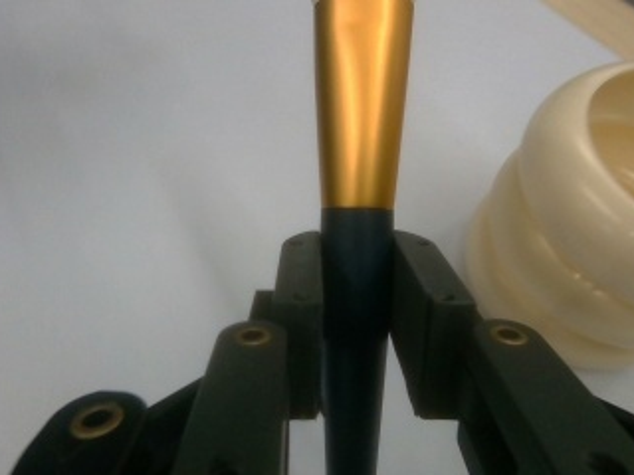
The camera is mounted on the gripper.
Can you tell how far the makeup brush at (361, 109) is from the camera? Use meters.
about 0.080 m
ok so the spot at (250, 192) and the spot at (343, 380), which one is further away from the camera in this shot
the spot at (250, 192)
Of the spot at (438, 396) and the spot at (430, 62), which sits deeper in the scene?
the spot at (430, 62)
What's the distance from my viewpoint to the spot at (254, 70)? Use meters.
about 0.302 m
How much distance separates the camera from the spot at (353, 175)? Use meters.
about 0.082 m
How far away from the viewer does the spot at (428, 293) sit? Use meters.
about 0.073 m
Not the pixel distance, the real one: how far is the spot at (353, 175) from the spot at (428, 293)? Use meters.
about 0.026 m
